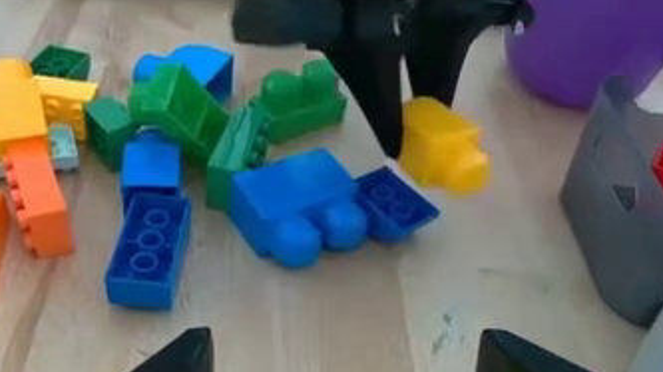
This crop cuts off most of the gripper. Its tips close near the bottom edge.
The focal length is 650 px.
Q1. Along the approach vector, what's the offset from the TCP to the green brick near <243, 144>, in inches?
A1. Roughly 10.8 in ahead of the tips.

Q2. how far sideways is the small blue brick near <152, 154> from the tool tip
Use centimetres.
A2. 8.8 cm left or so.

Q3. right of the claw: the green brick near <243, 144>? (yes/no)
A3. No

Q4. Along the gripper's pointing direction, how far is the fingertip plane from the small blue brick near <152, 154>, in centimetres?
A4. 26.0 cm along the approach axis.

